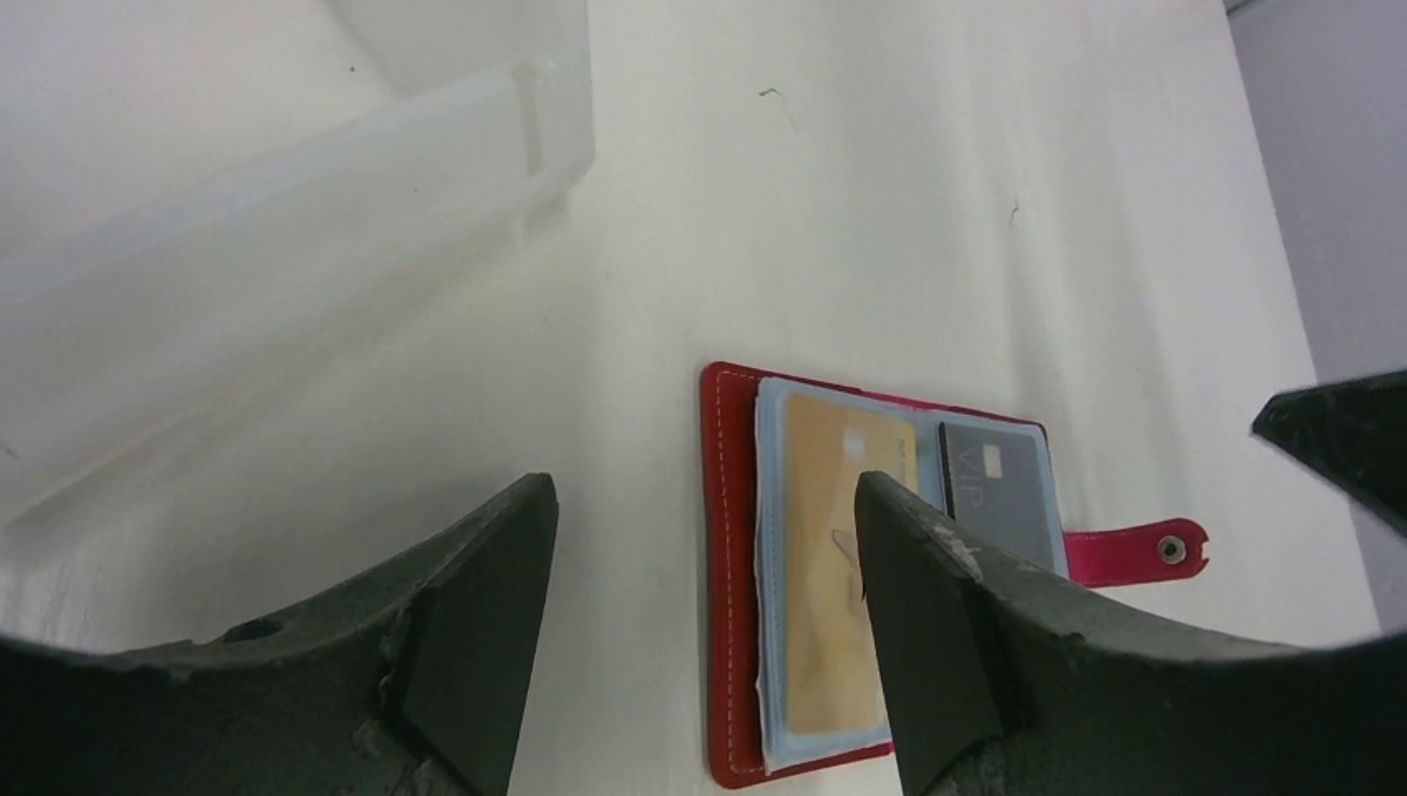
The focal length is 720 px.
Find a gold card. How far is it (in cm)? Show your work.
Pixel: (847, 440)
Endpoints: (850, 407), (850, 730)
Span in pixels = 730 - 407 = 323 px
Real span ~ 8.5 cm
Distance = focal length * real span / span in pixels = 720 * 8.5 / 323 = 18.9 cm
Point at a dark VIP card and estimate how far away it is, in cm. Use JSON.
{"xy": [994, 463], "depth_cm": 23.9}
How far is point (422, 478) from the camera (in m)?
0.145
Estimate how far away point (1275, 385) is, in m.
0.452
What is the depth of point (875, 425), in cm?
21.1
